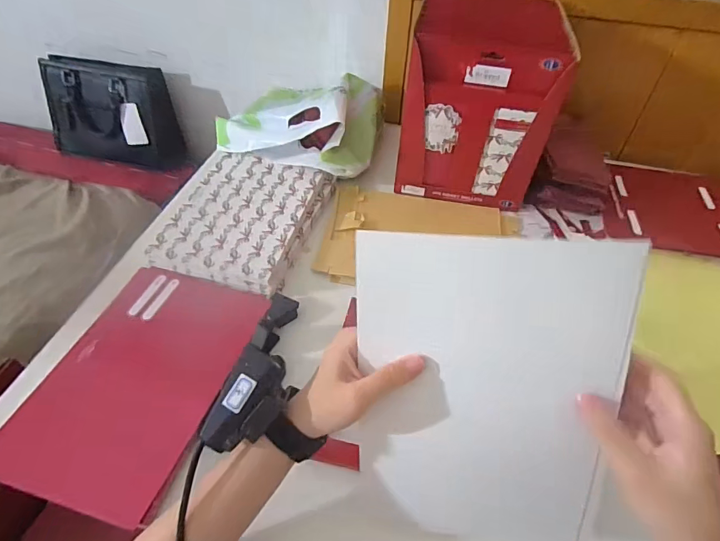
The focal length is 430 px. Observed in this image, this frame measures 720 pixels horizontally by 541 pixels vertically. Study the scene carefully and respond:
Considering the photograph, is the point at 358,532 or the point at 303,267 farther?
the point at 303,267

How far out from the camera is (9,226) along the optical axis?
2.564 ft

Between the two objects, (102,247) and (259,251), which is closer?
(259,251)

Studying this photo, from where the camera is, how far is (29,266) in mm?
720

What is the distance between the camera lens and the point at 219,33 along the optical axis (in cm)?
89.9

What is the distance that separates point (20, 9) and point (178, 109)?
84.8 cm

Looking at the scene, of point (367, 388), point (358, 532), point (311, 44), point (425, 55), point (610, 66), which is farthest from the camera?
point (311, 44)

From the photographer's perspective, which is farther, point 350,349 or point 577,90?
point 577,90

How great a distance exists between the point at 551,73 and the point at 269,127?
1.341ft

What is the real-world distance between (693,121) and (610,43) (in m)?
0.225

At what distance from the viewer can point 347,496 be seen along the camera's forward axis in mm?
414

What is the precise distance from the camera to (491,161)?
2.068ft

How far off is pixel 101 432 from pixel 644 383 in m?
0.524

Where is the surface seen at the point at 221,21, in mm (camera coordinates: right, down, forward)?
(-283, -510, 883)

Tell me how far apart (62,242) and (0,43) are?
3.540ft

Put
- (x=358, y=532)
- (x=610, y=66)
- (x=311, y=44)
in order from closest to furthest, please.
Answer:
(x=358, y=532) → (x=610, y=66) → (x=311, y=44)

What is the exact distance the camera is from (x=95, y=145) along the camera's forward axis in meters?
0.960

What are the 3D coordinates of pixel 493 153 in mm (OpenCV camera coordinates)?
(193, -169, 620)

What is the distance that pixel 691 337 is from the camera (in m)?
0.541

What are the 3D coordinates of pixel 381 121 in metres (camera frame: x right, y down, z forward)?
(0.039, -0.272, 0.788)

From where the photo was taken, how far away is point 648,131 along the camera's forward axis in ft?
2.603

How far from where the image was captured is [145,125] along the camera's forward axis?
3.028 feet

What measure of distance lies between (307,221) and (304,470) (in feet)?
1.122
